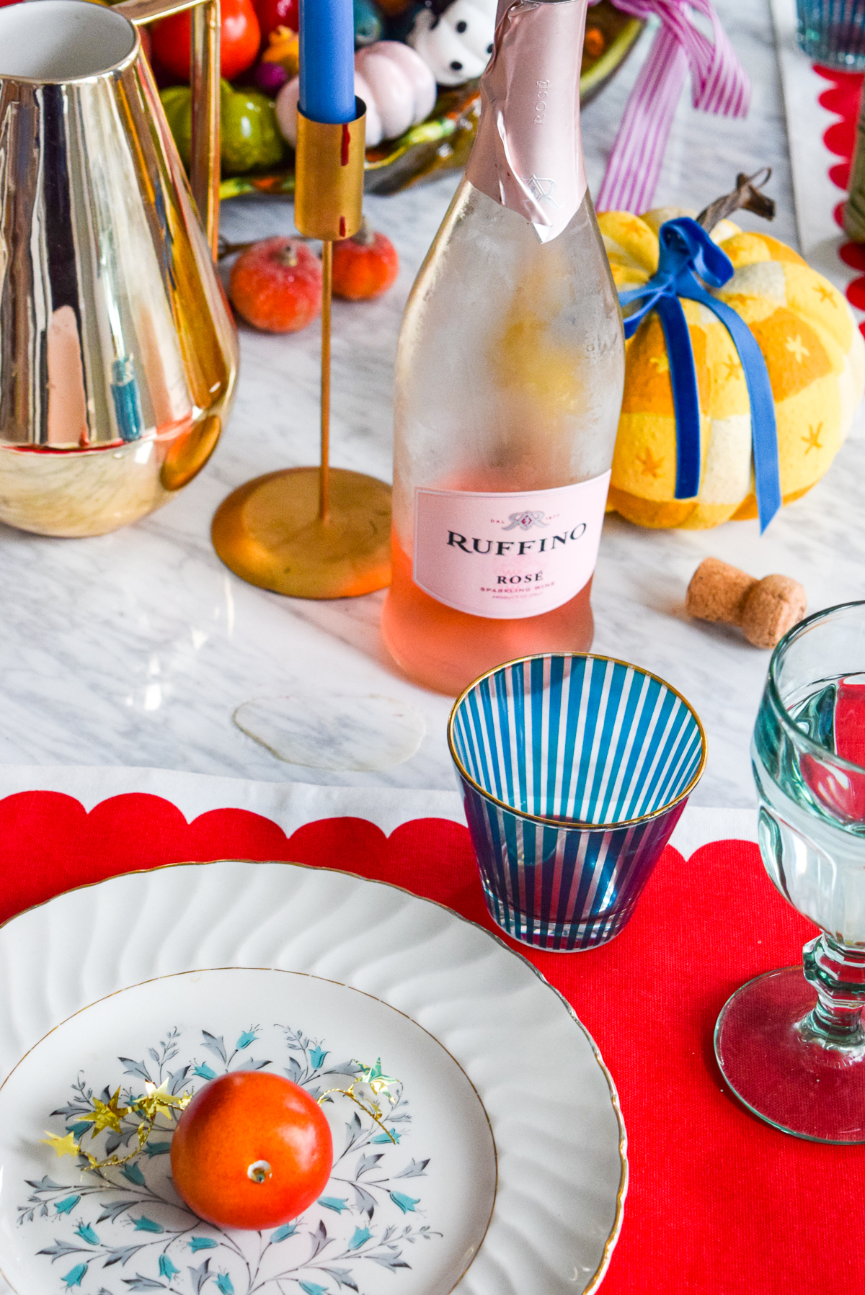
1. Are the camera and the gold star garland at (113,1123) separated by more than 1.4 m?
Nope.
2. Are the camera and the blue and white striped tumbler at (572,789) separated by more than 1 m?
Nope.
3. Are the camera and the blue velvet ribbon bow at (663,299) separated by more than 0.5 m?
Yep.
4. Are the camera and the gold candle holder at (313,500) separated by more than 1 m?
Nope.
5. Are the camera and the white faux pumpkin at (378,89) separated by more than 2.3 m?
Nope.
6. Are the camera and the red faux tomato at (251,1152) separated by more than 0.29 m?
Yep.
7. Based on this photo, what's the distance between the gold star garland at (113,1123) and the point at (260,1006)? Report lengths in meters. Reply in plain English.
The estimated distance from the point at (260,1006) to the gold star garland at (113,1123) is 0.064 m.
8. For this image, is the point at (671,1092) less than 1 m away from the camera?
Yep.
